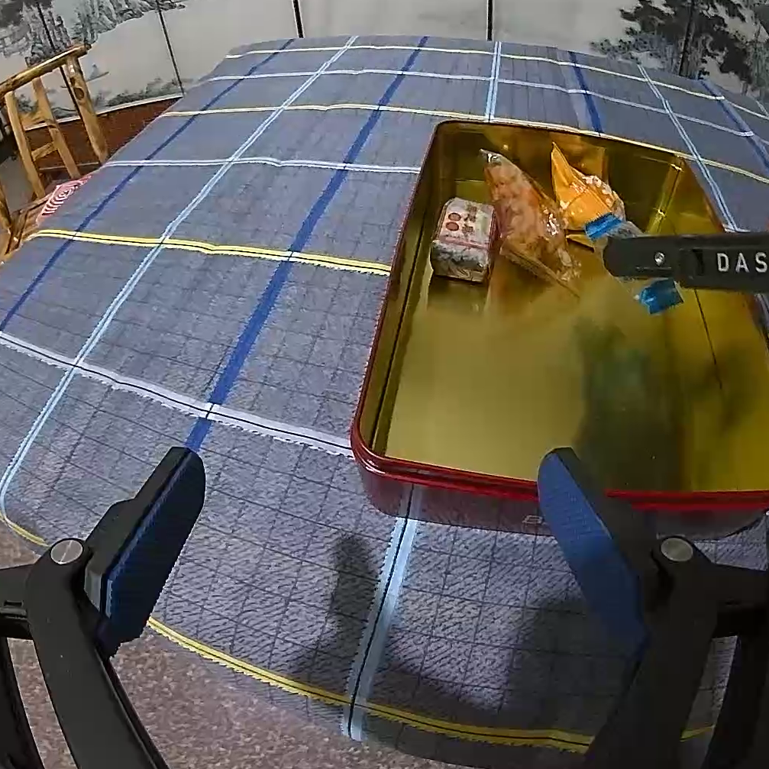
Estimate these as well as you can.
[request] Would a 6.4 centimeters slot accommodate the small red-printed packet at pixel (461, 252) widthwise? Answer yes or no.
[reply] yes
